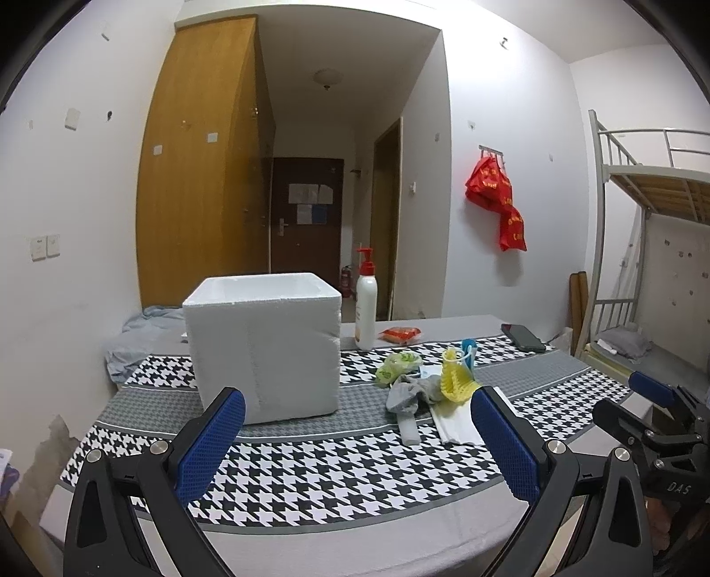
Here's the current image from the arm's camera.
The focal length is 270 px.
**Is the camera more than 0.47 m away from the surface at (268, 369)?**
Nope

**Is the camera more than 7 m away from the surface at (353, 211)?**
Nope

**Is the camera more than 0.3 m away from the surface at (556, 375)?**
Yep

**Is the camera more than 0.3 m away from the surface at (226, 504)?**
Nope

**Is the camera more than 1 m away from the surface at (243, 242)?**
Yep

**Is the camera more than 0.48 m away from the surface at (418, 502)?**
Nope

